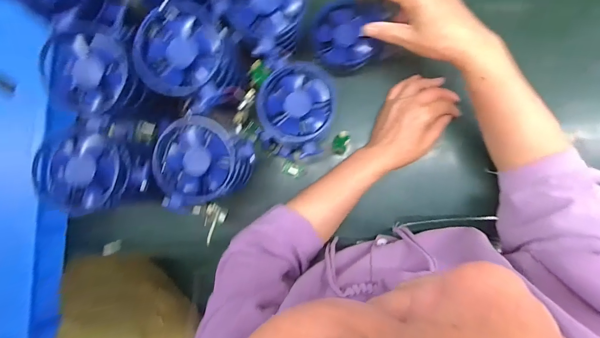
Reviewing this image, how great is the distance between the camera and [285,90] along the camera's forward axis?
1.269 ft

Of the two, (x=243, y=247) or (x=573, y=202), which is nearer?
(x=573, y=202)

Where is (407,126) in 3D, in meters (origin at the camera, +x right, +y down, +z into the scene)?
(0.137, -0.055, 0.397)

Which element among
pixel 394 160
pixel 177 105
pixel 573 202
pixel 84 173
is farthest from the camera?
pixel 177 105

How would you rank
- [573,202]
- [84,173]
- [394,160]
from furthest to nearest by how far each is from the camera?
1. [394,160]
2. [84,173]
3. [573,202]

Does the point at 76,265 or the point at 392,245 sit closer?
the point at 392,245

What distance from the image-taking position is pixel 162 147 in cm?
35.9

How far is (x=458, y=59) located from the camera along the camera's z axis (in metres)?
0.338

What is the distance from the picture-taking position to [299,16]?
0.367 meters

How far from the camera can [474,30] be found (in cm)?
32.3

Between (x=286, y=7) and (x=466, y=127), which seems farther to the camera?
(x=466, y=127)

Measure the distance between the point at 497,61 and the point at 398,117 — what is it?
4.84 inches

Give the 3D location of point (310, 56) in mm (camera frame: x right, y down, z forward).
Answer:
(14, -150, 415)

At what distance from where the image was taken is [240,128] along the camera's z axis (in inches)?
17.27

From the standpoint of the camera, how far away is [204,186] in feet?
1.219

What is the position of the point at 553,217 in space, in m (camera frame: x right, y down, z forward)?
(0.254, 0.048, 0.311)

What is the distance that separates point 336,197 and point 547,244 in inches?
8.48

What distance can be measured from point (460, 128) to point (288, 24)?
1.014 ft

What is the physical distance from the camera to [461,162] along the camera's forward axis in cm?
48.9

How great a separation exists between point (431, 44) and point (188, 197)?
1.064 ft

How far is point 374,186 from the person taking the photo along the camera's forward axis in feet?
1.514

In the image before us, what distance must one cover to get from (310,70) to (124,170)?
24.8cm

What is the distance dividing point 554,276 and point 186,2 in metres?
0.451
